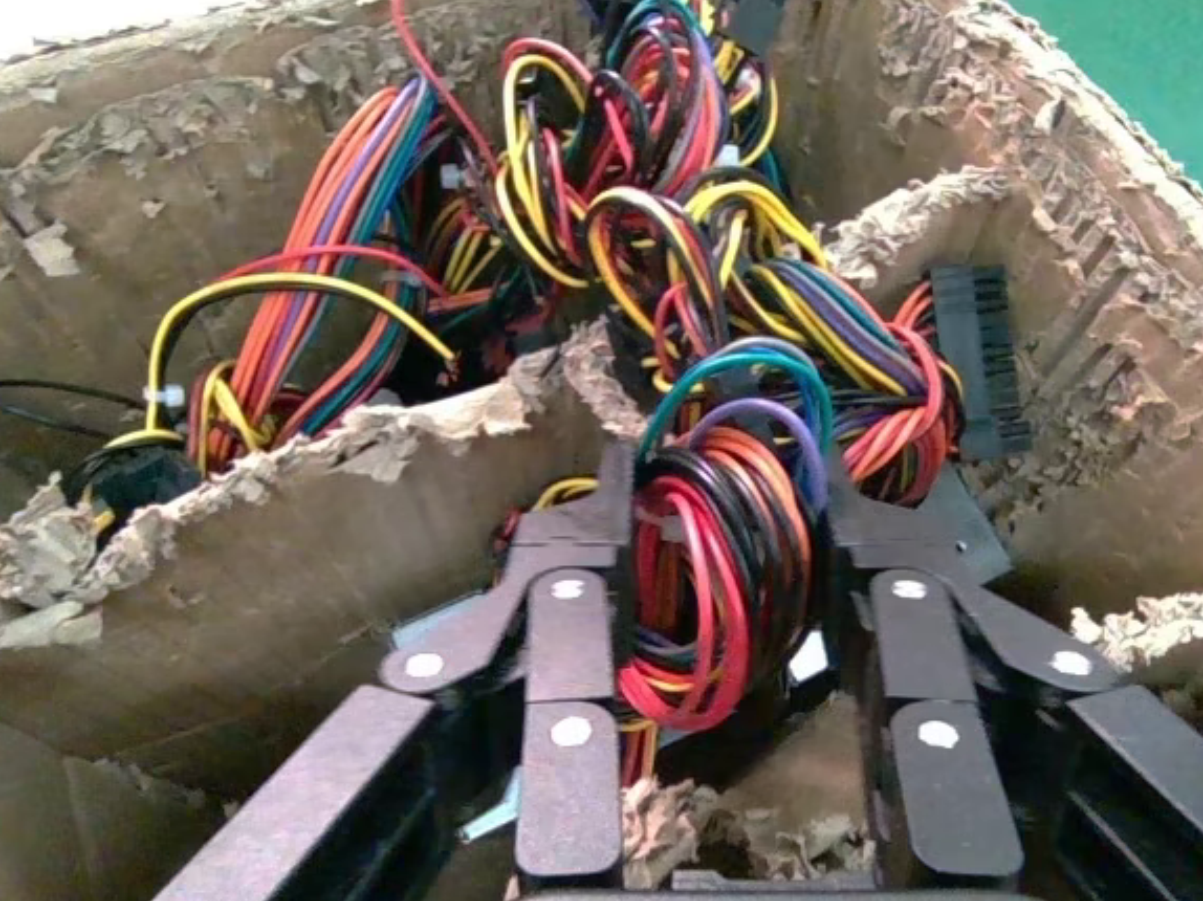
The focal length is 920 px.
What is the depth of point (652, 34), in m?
0.188
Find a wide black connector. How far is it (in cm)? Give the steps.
Position in the image: (973, 327)
Edge pixels: (964, 267), (996, 457)
Span in the image = √((996 - 964)² + (457 - 267)²) = 193 px
True span ≈ 5.3 cm
Distance from the camera = focal length · true span / span in the image = 920 · 5.3 / 193 = 25.3 cm
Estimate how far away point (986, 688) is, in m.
0.094
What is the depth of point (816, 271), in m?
0.187
